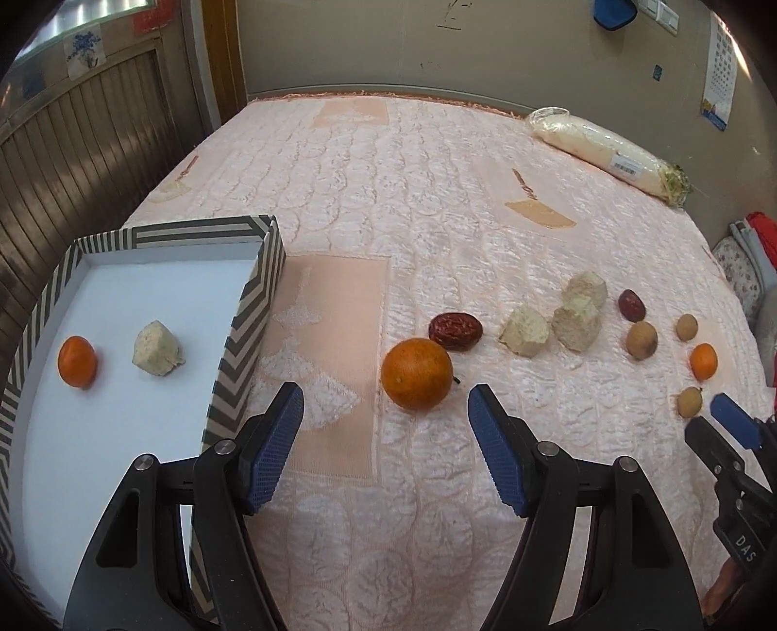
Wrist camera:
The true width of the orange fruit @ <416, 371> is 3 centimetres.
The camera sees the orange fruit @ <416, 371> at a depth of 12 centimetres.
